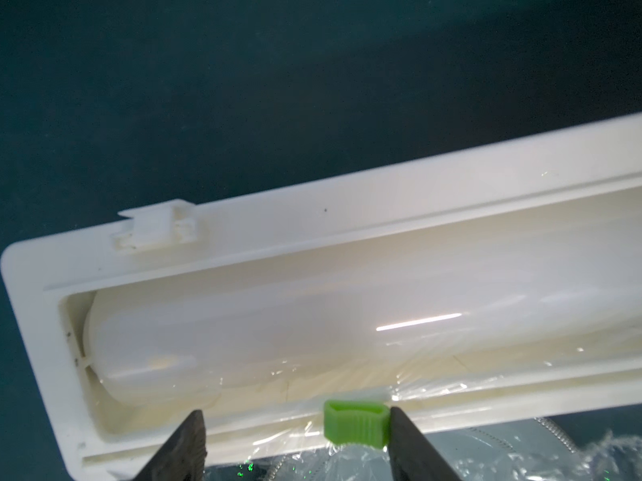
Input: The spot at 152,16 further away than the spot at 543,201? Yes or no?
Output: Yes
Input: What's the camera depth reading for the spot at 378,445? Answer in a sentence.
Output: It's about 97 mm away.
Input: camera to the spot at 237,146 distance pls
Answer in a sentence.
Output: I'd estimate 153 mm.
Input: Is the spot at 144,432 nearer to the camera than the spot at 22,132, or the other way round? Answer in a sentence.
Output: The nearer one is the spot at 144,432.
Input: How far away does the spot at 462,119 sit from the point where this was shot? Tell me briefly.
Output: About 157 mm.
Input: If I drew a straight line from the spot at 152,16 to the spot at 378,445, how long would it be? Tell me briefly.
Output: Straight line: 220 mm.
